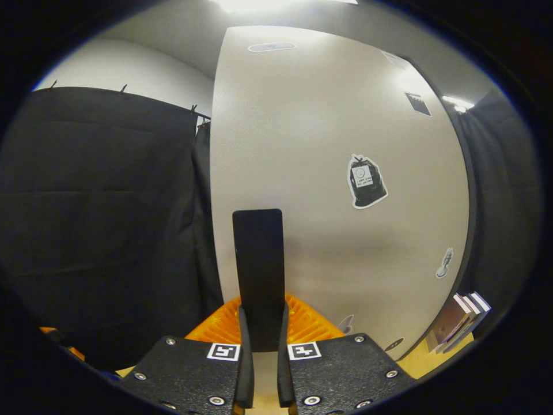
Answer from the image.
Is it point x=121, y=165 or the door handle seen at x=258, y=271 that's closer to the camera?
The door handle seen at x=258, y=271, by the look of it.

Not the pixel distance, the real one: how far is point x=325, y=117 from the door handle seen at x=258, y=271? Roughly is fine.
Around 17 cm, point to point.

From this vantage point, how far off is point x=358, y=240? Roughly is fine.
That's 16 cm.

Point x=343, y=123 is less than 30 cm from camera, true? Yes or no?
yes

